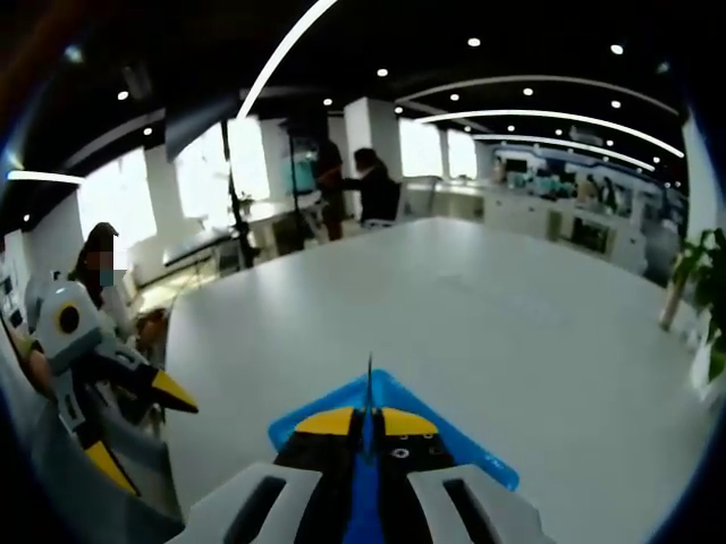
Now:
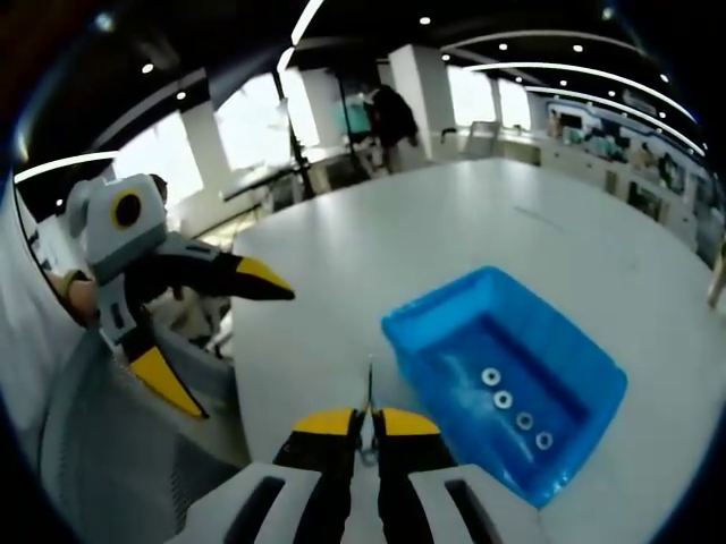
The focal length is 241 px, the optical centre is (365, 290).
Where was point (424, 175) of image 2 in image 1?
[362, 242]
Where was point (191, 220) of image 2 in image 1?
[143, 265]
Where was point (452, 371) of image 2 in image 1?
hidden
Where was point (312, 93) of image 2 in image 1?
[267, 144]
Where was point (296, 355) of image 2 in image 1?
[217, 443]
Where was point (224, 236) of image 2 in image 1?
[172, 287]
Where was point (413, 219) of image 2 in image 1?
[335, 299]
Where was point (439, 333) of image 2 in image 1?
hidden
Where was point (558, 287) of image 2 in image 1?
[476, 369]
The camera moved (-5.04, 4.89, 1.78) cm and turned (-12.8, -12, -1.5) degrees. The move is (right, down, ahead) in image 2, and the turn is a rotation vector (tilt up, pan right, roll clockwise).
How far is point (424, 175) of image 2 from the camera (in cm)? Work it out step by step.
Same point in image 1: (362, 242)
Lens distortion: too large to triangulate
Depth by eye ≈ 71.4 cm
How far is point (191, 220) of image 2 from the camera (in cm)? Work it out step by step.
Same point in image 1: (143, 265)
Lens distortion: too large to triangulate
Depth by eye ≈ 331.1 cm
